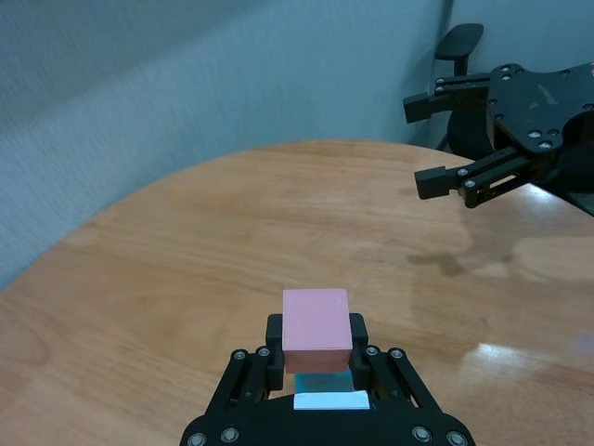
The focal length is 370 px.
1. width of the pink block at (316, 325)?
0.029 m
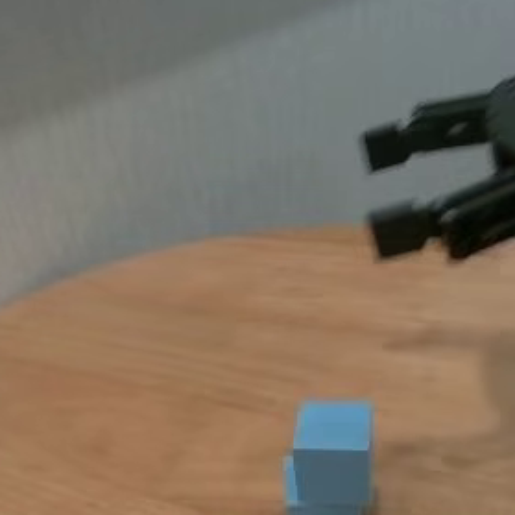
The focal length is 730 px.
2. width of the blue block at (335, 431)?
0.030 m
